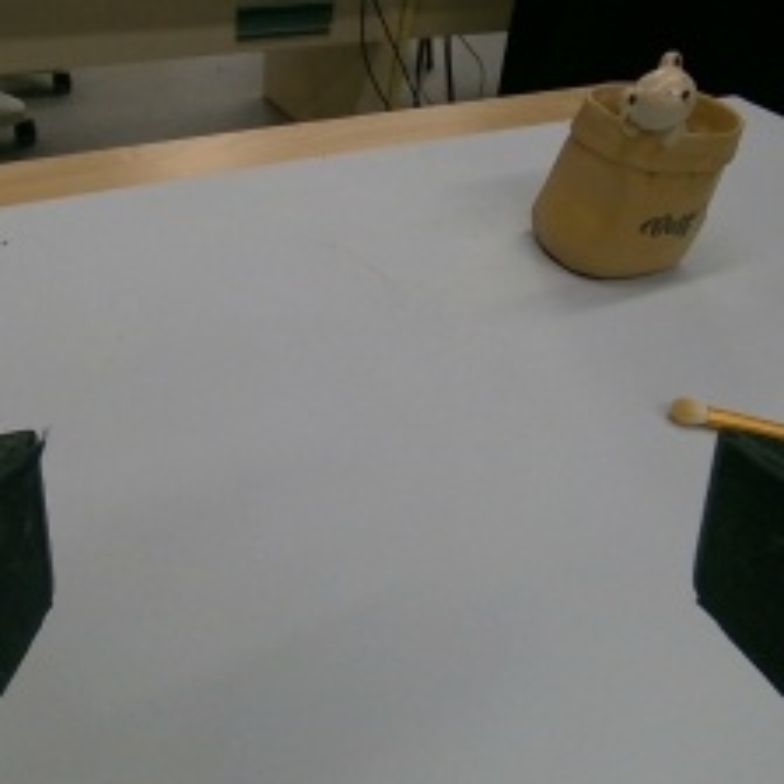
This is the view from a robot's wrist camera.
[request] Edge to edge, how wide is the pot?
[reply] Around 74 mm.
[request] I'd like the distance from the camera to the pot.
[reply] Around 357 mm.
